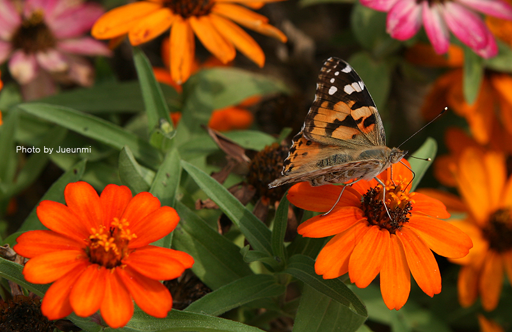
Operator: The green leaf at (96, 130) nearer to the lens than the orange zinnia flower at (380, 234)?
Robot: No
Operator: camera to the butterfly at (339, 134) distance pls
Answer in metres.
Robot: 0.204 metres
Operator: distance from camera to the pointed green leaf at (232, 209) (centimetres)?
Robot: 19.1 centimetres
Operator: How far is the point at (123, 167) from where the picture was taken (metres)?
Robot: 0.193 metres
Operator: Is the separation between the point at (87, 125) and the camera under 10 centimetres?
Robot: No
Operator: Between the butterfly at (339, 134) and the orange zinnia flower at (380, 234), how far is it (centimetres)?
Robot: 3.8 centimetres
